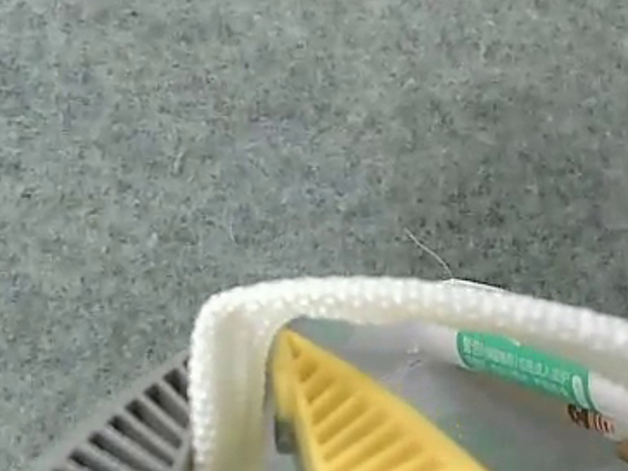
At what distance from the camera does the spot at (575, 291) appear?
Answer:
12.1 inches
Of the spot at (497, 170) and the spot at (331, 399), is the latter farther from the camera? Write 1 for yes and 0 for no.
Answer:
0
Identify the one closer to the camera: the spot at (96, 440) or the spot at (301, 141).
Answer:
the spot at (96, 440)
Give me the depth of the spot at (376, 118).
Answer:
12.1 inches
